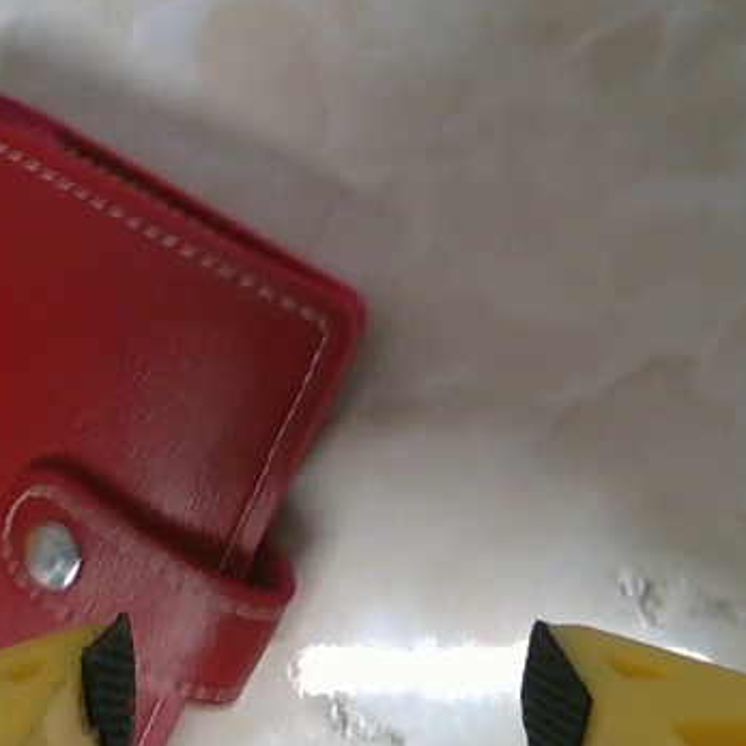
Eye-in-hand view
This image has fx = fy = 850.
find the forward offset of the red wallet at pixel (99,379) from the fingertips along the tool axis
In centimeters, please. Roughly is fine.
4 centimeters
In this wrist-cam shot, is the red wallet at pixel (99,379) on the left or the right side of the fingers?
Left
